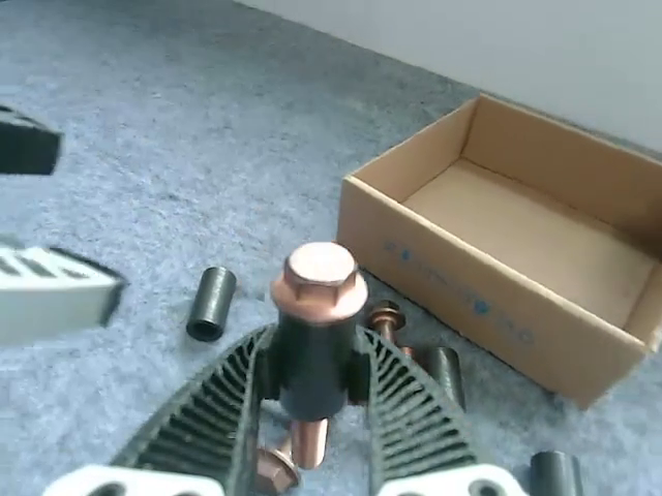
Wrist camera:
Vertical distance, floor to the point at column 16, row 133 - 133 millimetres
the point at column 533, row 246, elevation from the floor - 0 millimetres
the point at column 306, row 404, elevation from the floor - 89 millimetres
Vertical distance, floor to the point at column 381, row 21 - 29 millimetres
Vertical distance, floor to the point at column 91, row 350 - 0 millimetres
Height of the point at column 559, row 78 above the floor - 28 millimetres
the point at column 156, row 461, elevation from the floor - 113 millimetres
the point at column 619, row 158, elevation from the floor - 45 millimetres
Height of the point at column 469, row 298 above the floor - 30 millimetres
